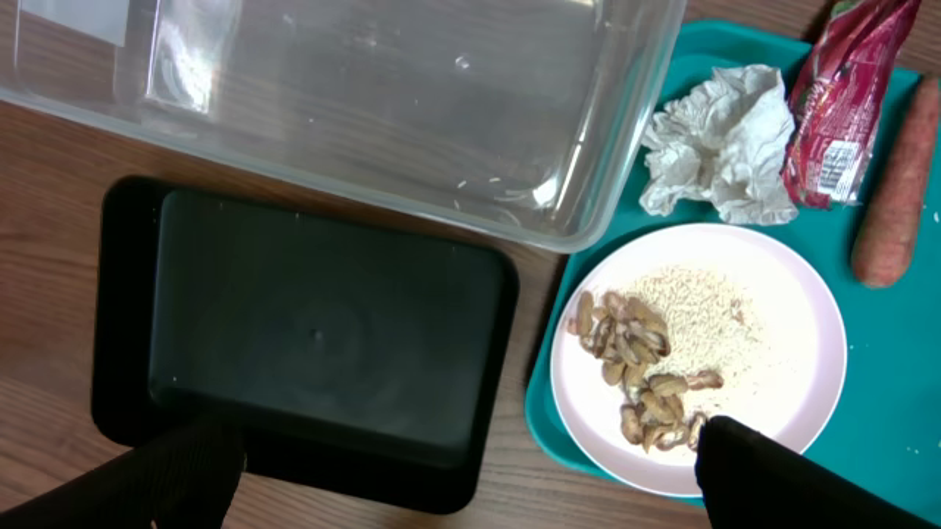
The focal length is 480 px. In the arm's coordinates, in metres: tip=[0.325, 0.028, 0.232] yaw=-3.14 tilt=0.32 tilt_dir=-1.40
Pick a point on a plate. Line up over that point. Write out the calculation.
Plate: pixel (724, 249)
Spot straight below the gripper: (490, 268)
Error right in the picture: about 0.149 m
Error up in the picture: about 0.018 m
Picture right, in the arm's axes = (cos(yaw), sin(yaw)) = (cos(-3.14), sin(-3.14)) = (-1.000, -0.002)
Picture up, in the arm's axes = (-sin(yaw), cos(yaw)) = (0.002, -1.000)
Move = error right * picture right + error up * picture up = 0.149 * (-1.000, -0.002) + 0.018 * (0.002, -1.000) = (-0.149, -0.018) m
Target = tip + move = (0.325, 0.028) + (-0.149, -0.018) = (0.176, 0.010) m
Distance to move = sqrt((-0.149)^2 + (-0.018)^2) = 0.150 m
Lined up before the move (within 0.02 m)? 0.150 >= 0.02, so no
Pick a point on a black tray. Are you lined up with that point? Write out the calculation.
Black tray: pixel (305, 325)
Spot straight below the gripper: (490, 268)
Error right in the picture: about -0.133 m
Error up in the picture: about -0.045 m
Picture right, in the arm's axes = (cos(yaw), sin(yaw)) = (cos(-3.14), sin(-3.14)) = (-1.000, -0.002)
Picture up, in the arm's axes = (-sin(yaw), cos(yaw)) = (0.002, -1.000)
Move = error right * picture right + error up * picture up = -0.133 * (-1.000, -0.002) + (-0.045) * (0.002, -1.000) = (0.133, 0.045) m
Target = tip + move = (0.325, 0.028) + (0.133, 0.045) = (0.458, 0.073) m
Distance to move = sqrt(0.133^2 + 0.045^2) = 0.140 m
Lined up (within 0.02 m)? 0.140 >= 0.02, so no
